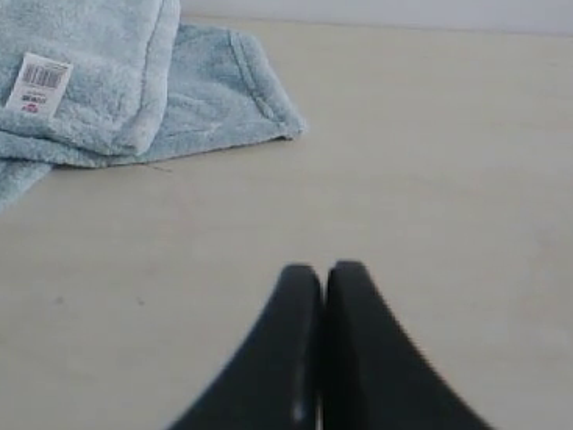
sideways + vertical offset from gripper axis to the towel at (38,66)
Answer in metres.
left: 0.178 m, down: 0.068 m
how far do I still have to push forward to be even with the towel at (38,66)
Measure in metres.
0.367 m
